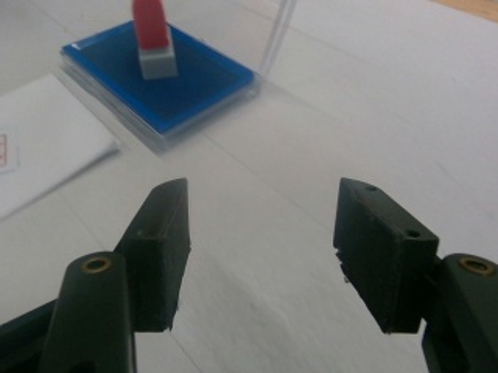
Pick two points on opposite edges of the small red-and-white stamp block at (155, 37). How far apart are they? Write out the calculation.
Actual size: about 2.1 cm
Endpoints: (137, 40), (170, 36)
Apparent size = sqrt((170 - 137)^2 + (40 - 36)^2) = 33 px
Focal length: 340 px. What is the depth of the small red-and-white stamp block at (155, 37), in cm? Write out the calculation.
Depth = focal length * actual size / apparent size = 340 * 2.1 / 33 = 21.6 cm
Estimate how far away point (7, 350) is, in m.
0.054
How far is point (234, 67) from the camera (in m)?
0.243
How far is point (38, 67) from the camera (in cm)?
27.4
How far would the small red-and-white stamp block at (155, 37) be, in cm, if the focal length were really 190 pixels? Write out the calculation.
Depth = focal length * actual size / apparent size = 190 * 2.1 / 33 = 12.1 cm
